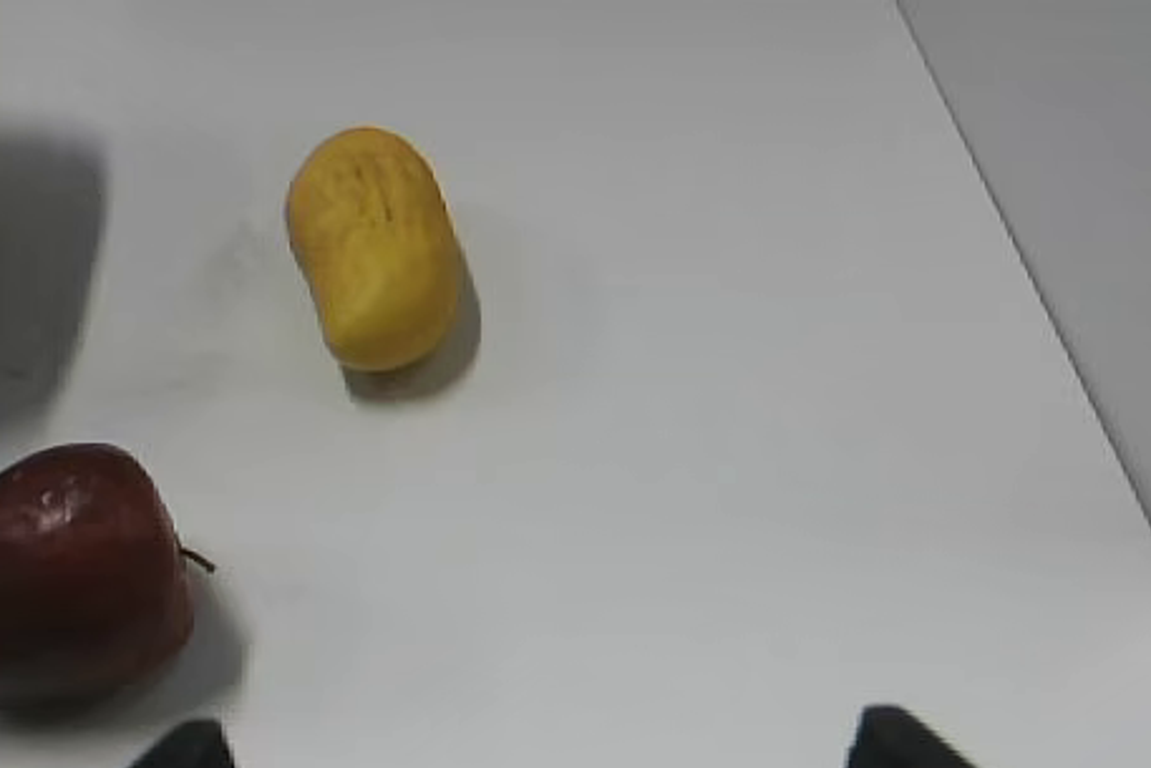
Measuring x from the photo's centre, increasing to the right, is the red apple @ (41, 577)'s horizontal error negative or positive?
negative
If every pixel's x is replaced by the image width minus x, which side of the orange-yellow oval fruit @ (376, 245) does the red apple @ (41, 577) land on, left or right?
right
